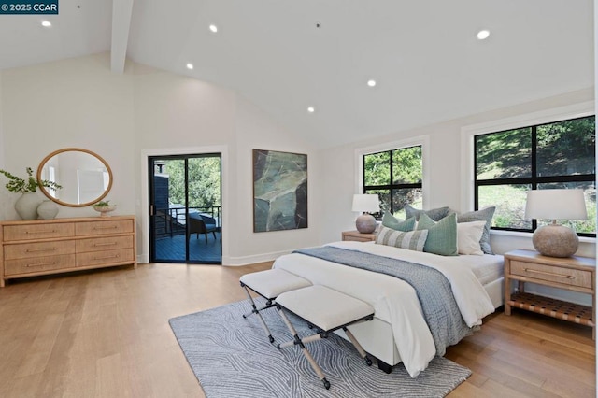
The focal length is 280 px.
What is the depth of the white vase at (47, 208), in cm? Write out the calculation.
Opposite edges: (36, 210), (59, 210)
Real span ≈ 33.7 cm
Span in the image = 59 − 36 = 23 px
Distance = focal length × real span / span in the image = 280 × 33.7 / 23 = 410.3 cm
